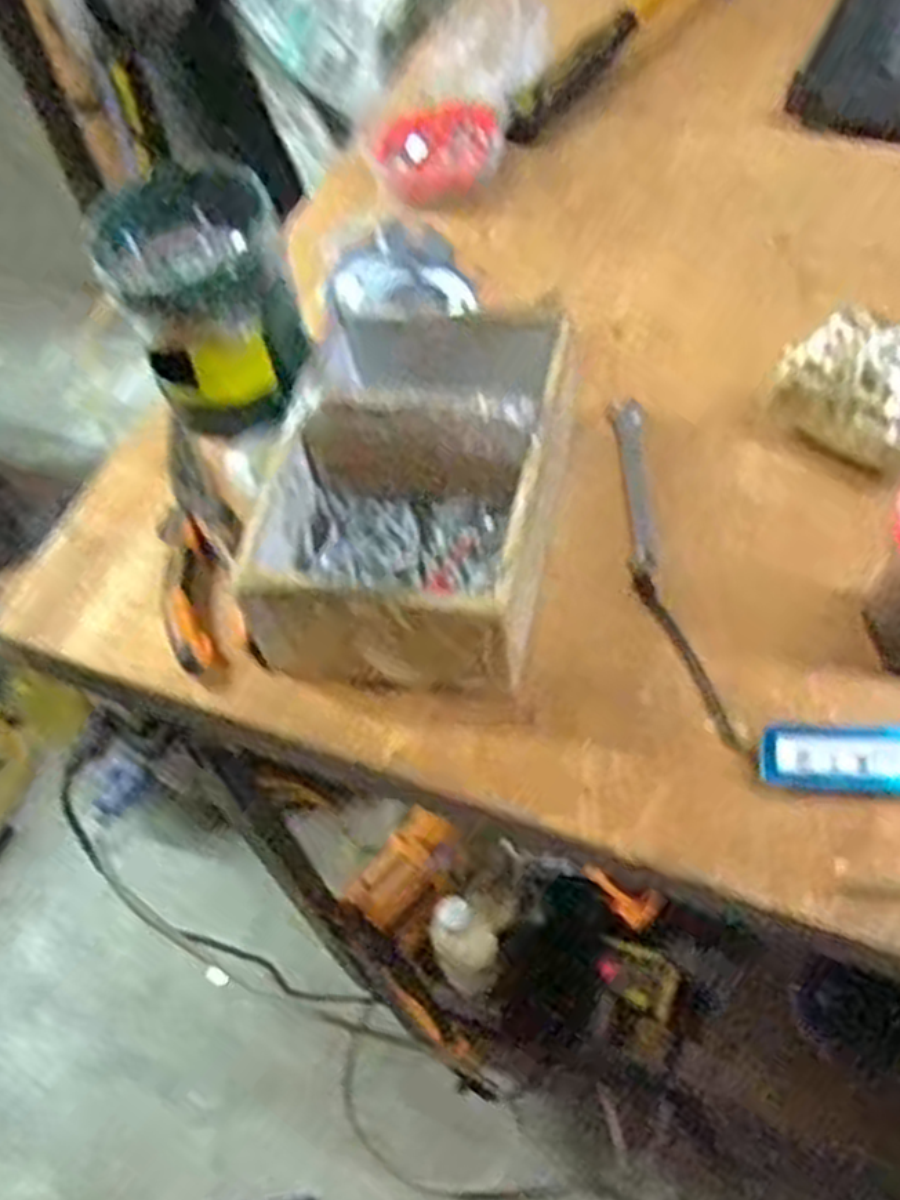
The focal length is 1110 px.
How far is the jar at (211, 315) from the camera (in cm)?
69.6
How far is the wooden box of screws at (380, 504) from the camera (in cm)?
61.9
